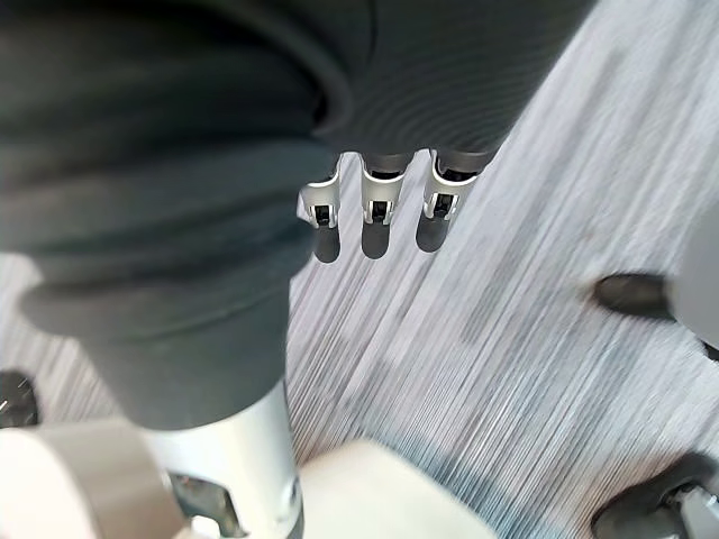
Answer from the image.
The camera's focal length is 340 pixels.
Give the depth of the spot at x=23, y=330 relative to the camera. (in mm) Somewhere near 1087 millimetres.
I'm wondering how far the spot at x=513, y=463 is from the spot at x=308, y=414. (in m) My estimate is 0.334 metres.
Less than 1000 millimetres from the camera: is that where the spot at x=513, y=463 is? yes
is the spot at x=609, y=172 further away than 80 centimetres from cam no
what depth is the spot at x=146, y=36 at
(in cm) That's 3.8 centimetres.
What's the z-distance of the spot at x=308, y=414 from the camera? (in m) Approximately 0.609 metres.
